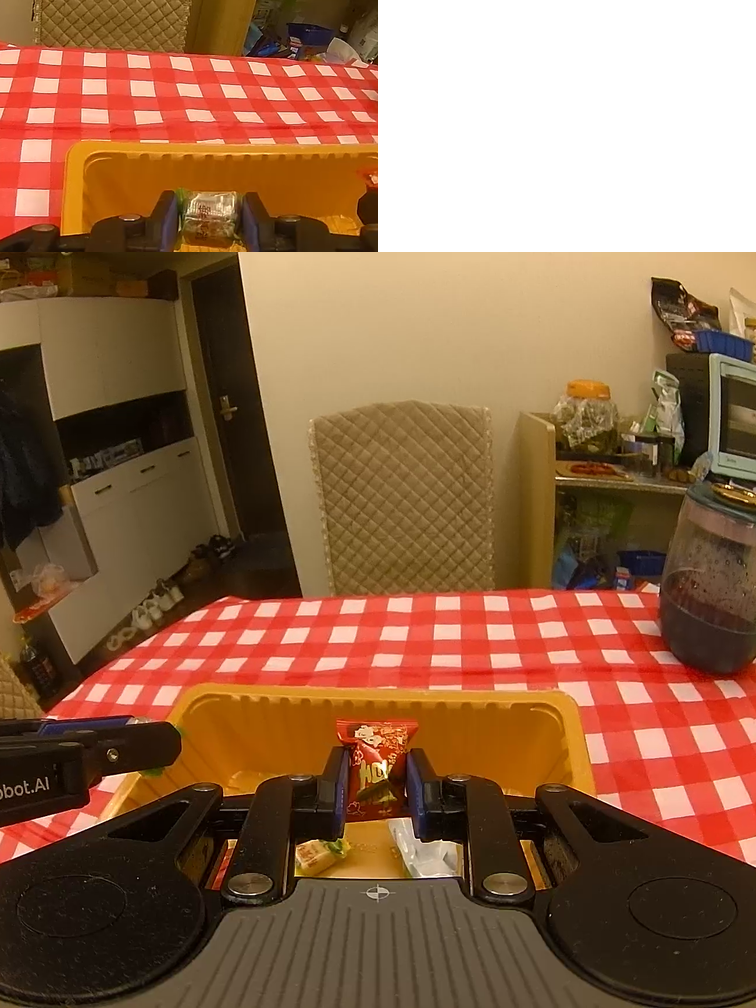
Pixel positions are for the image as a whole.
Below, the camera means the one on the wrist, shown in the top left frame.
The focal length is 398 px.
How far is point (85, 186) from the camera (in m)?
0.241
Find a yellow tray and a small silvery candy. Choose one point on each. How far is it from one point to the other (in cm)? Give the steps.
Yellow tray: pixel (73, 172), depth ≈ 24.0 cm
Small silvery candy: pixel (211, 213), depth ≈ 14.1 cm
Gap across the image ≈ 8.8 cm
Depth gap = 24.0 - 14.1 = 9.9 cm
Straight-line distance = √(gap across the image² + depth gap²) = √(8.8² + 9.9²) = 13.2 cm
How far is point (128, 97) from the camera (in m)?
0.422
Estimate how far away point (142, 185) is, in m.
0.277
